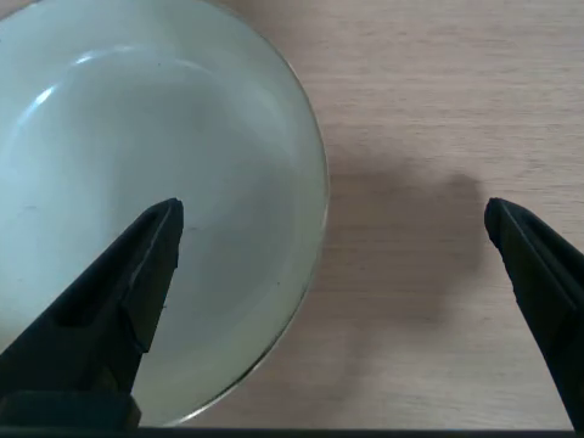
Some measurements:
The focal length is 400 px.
Input: Would the spot at column 437, row 202 be more than 28 centimeters from the camera in this shot?
Output: No.
Input: Estimate how far from the lens the spot at column 251, row 139 is. Measure in centimeters.
Output: 16.1 centimeters.
Input: please estimate depth for the spot at column 208, row 415
Measure in centimeters.
Output: 14.8 centimeters.
Input: Estimate how far the spot at column 572, row 378 lies from the spot at column 570, row 41 in the physical scene. Measure in centimeters.
Output: 14.1 centimeters.
Input: What is the depth value of the spot at column 529, row 366? Measure in centimeters.
Output: 13.5 centimeters.
Input: I want to know how far the spot at column 1, row 174 is from the spot at column 529, row 366. Measure in centimeters.
Output: 21.3 centimeters.
Input: Which is nearer to the camera, would you say: the spot at column 570, row 41 or the spot at column 572, row 378?
Output: The spot at column 572, row 378.
